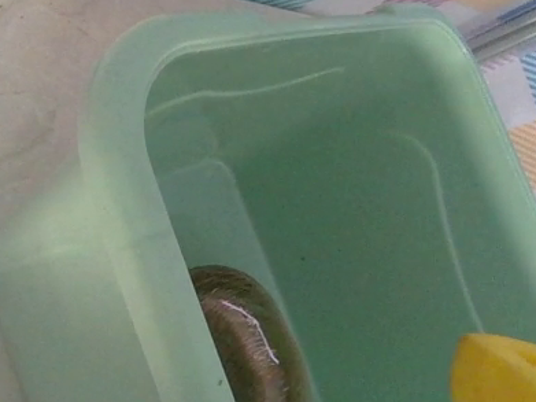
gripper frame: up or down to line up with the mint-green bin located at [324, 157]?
Down.
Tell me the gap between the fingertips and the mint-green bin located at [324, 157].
281 millimeters.
